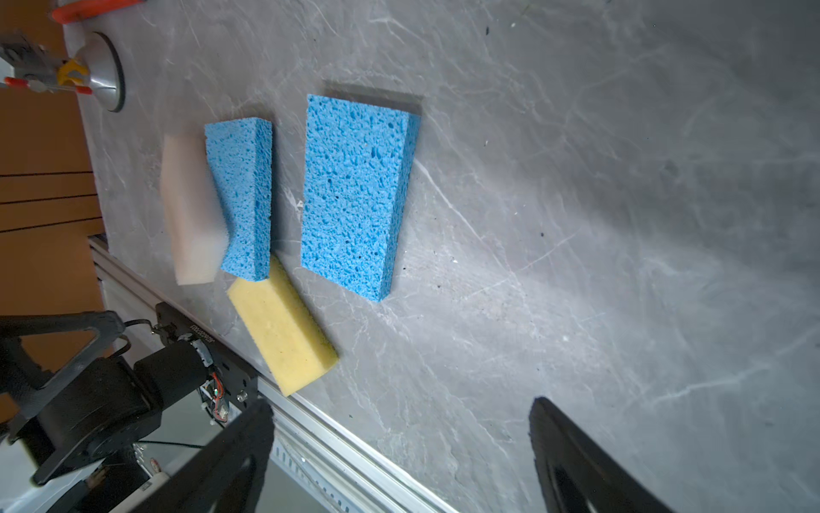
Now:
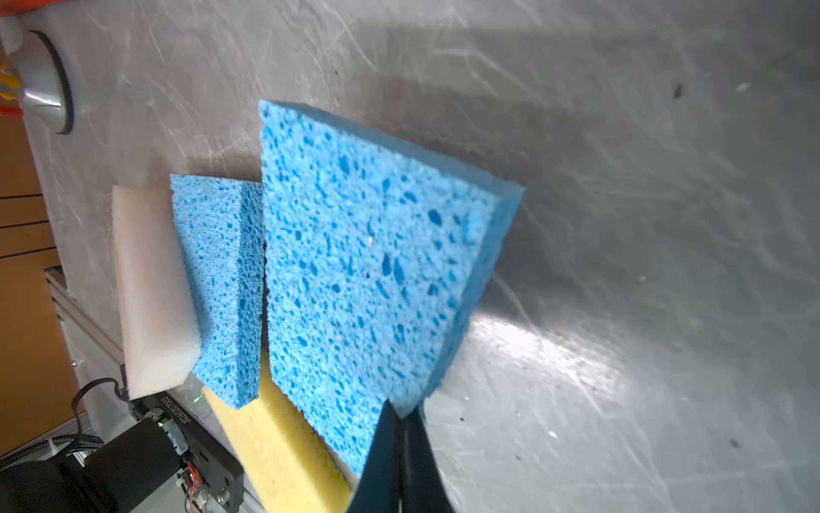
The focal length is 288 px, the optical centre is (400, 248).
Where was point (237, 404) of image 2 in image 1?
[255, 278]
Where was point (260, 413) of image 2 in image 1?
[271, 295]
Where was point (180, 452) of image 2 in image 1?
[206, 364]
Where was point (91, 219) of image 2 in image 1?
[134, 180]
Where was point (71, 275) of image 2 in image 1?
[113, 236]
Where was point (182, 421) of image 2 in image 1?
[208, 341]
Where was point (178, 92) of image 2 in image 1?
[209, 66]
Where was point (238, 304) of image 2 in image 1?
[254, 204]
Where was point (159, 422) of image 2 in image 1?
[189, 341]
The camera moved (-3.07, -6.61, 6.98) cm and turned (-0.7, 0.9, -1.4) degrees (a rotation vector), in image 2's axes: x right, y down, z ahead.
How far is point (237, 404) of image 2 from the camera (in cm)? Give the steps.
In image 1: (255, 278)
Lens distortion: small, but non-square pixels can throw off triangulation
Estimated depth ≈ 16.4 cm
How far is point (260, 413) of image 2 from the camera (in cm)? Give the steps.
In image 1: (271, 295)
Lens distortion: small, but non-square pixels can throw off triangulation
Estimated depth ≈ 18.7 cm
